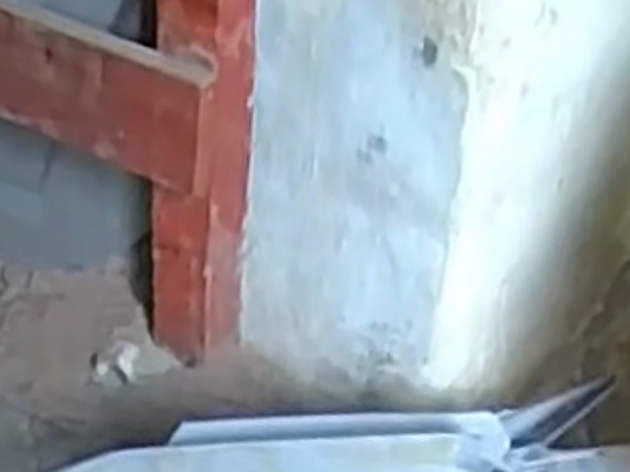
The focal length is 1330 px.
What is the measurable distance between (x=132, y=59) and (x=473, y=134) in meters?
0.230

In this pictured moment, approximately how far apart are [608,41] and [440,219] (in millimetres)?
195

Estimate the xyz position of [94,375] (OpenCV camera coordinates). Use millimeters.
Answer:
(-175, 111, 1047)

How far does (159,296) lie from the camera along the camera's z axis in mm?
1006

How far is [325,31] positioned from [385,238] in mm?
158

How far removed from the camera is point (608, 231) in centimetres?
123.0

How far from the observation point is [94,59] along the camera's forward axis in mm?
906

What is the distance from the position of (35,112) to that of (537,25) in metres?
0.366

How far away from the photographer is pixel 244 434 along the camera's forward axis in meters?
0.839

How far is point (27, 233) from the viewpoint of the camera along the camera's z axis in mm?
1120

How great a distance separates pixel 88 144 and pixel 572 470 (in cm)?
41.5

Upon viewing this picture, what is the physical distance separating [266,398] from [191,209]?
0.612 ft

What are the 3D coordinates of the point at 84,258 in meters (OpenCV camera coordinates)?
(-0.195, 0.019, 1.116)

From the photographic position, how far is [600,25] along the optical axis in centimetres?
95.5

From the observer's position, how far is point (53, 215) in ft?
3.610

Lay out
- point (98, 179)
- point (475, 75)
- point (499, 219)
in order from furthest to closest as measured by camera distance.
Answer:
point (98, 179) → point (499, 219) → point (475, 75)

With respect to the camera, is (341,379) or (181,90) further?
(341,379)

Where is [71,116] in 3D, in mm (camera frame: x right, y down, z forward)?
(-174, -85, 952)

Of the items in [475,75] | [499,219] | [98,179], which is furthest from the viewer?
[98,179]

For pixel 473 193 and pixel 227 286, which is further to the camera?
pixel 227 286

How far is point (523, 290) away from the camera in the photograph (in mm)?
1062

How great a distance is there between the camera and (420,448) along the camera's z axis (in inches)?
33.57

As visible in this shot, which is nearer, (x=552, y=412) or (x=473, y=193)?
(x=473, y=193)
